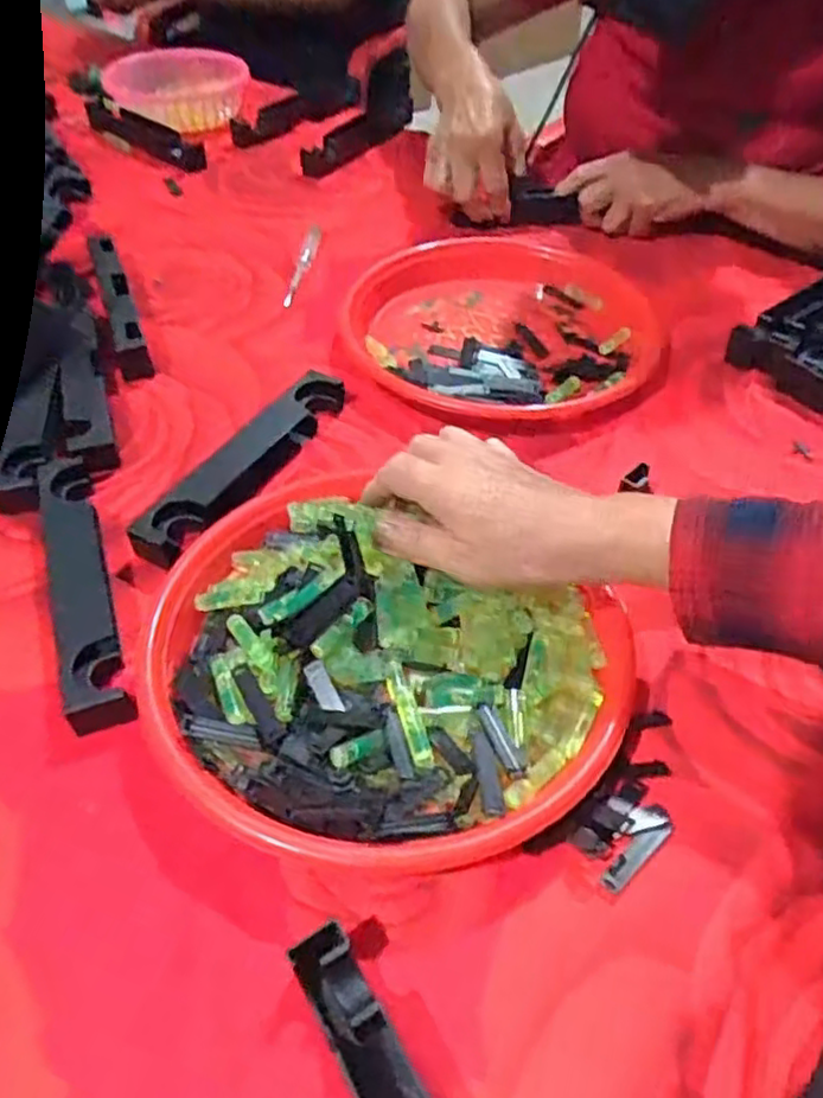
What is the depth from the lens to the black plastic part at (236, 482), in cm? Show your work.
Edge pixels: (138, 556), (341, 382)
True size parallel to the image plane ≈ 18.1 cm
Apparent size = sqrt((341 - 138)^2 + (556 - 382)^2) = 267 px
Focal length ≈ 800 px
Distance = focal length * true size / apparent size = 800 * 18.1 / 267 = 54.2 cm
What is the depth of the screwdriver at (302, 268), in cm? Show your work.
Edge pixels: (316, 226), (289, 308)
True size parallel to the image plane ≈ 7.8 cm
Apparent size = sqrt((316 - 289)^2 + (308 - 226)^2) = 86 px
Distance = focal length * true size / apparent size = 800 * 7.8 / 86 = 72.6 cm
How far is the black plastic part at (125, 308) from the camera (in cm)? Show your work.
Edge pixels: (98, 234), (138, 380)
True size parallel to the image plane ≈ 12.5 cm
Apparent size = sqrt((138 - 98)^2 + (380 - 234)^2) = 151 px
Distance = focal length * true size / apparent size = 800 * 12.5 / 151 = 66.2 cm
